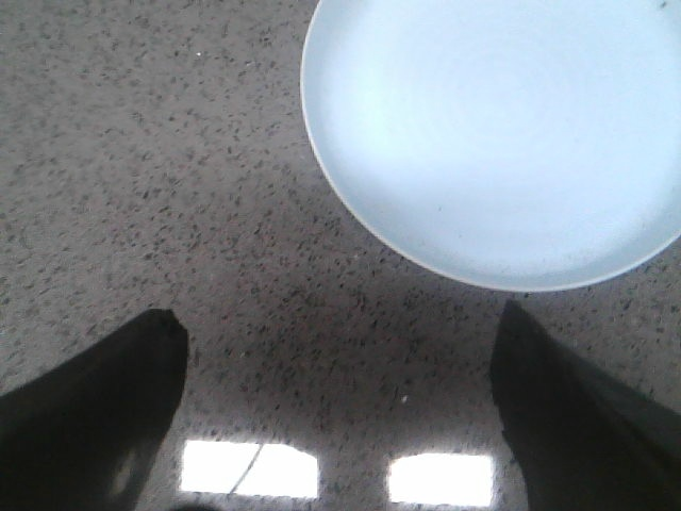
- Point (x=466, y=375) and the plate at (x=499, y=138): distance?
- Roughly 109 mm.
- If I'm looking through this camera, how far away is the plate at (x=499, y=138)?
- Estimated at 244 mm.
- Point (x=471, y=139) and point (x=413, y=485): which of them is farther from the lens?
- Point (x=471, y=139) is the more distant one.
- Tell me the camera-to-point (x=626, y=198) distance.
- Estimated at 233 mm.
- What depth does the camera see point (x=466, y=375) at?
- I'd say 218 mm.
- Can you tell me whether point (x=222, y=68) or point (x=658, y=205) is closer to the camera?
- Pretty sure it's point (x=658, y=205).
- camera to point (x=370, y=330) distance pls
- That's 225 mm.
